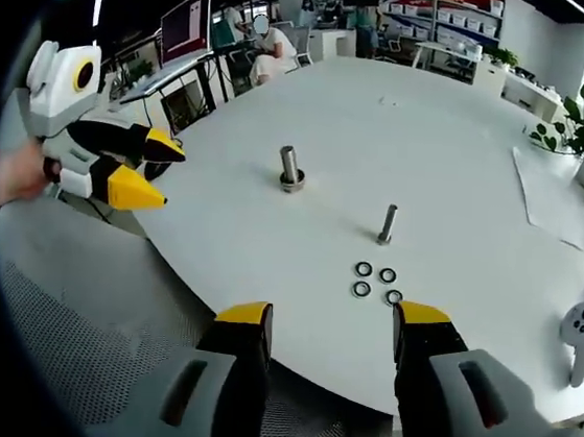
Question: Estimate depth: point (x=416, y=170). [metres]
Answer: about 0.314 m

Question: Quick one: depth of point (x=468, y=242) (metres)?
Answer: about 0.219 m

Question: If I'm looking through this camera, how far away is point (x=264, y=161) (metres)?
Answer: about 0.384 m

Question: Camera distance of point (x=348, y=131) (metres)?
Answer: about 0.408 m

